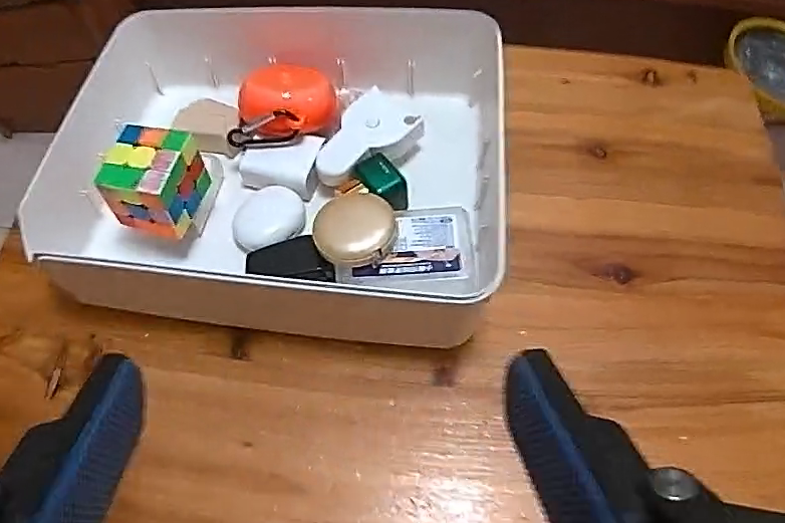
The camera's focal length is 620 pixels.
- the wooden table at column 368, row 494 to the orange round case at column 288, row 94 straight line (centimetres): 28
- the orange round case at column 288, row 94 width (real) (centimetres): 8
- the gold round compact at column 355, row 230 - width (centimetres): 6
- direct distance the gold round compact at column 355, row 230–the colour cube at column 155, row 180 (centimetres): 13
